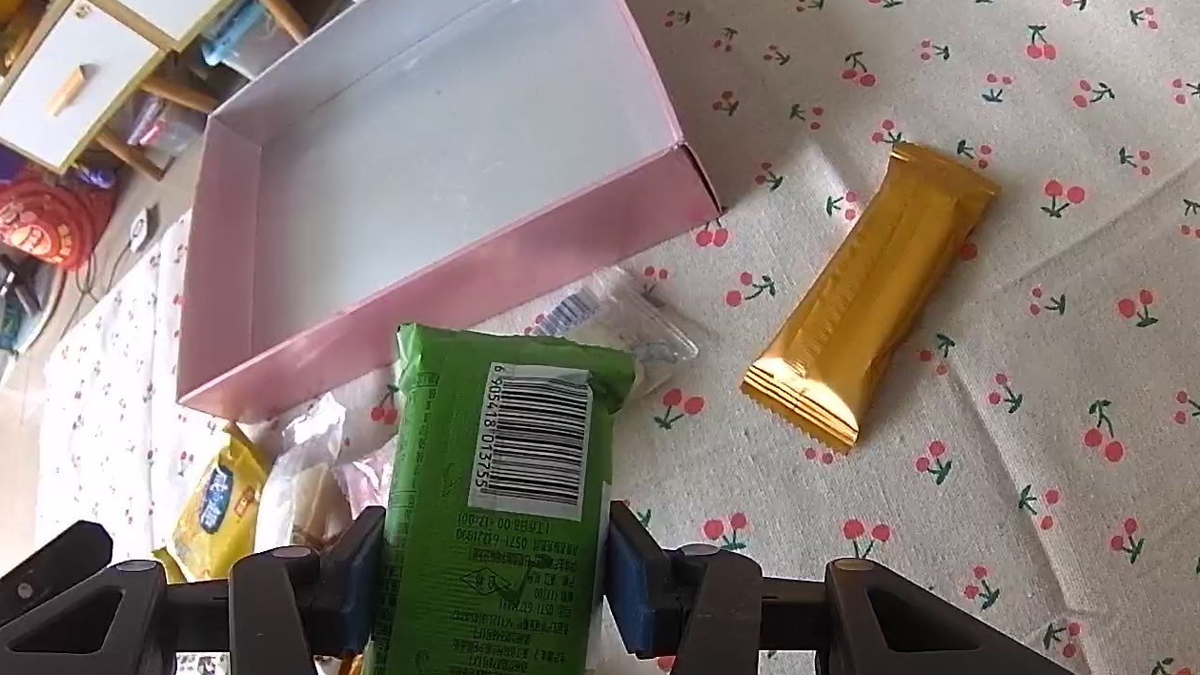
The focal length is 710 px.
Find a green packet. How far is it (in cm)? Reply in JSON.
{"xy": [505, 438], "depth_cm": 12.0}
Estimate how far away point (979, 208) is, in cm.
18.0
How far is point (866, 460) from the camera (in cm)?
18.6
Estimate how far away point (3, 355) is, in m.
1.55
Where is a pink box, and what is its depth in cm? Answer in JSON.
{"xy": [474, 140], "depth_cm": 32.3}
